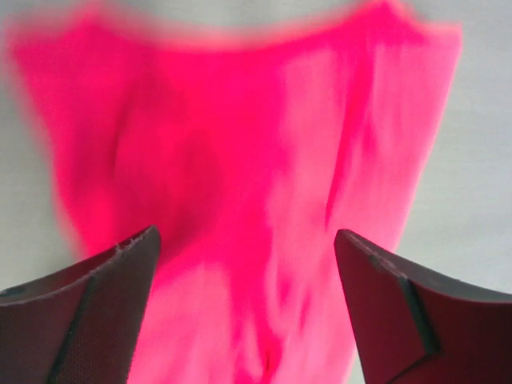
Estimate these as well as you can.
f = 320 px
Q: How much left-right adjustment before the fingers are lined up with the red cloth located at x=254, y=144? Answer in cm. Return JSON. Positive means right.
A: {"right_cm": 0.3}
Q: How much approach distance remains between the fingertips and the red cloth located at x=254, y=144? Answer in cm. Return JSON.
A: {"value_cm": 5.7}
